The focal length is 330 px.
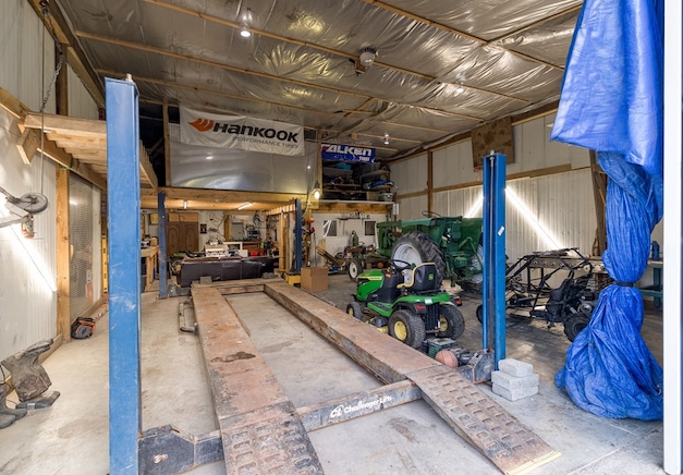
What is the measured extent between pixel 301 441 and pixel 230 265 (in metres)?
6.47

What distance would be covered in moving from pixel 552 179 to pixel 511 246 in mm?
2028

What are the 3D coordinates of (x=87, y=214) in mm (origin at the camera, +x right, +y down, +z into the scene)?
(-4373, -405, 5651)

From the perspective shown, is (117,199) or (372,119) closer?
(117,199)

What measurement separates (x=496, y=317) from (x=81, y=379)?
13.6ft

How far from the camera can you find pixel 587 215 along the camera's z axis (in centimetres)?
726

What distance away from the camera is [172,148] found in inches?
324

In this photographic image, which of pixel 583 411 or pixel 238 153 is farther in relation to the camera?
pixel 238 153

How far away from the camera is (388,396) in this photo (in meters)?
2.62

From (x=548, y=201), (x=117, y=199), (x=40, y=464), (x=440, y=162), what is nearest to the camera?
(x=117, y=199)

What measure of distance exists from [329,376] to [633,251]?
290 cm

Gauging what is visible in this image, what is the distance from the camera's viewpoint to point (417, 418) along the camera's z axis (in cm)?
260

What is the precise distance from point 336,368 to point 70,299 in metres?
3.78

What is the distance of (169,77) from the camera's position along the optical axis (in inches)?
266

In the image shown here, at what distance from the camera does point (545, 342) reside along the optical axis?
4.37 meters

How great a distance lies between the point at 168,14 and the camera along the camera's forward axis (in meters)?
4.72

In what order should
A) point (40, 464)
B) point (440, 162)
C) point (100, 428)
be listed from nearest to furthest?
1. point (40, 464)
2. point (100, 428)
3. point (440, 162)

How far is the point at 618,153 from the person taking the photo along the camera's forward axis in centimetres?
237

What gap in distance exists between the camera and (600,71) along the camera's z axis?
2.32 meters

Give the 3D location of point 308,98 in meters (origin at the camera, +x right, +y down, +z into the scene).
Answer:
(-0.77, -3.30, 7.75)

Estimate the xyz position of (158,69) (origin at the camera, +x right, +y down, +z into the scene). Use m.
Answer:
(-3.57, -3.29, 6.39)

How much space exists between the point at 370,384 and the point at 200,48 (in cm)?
590
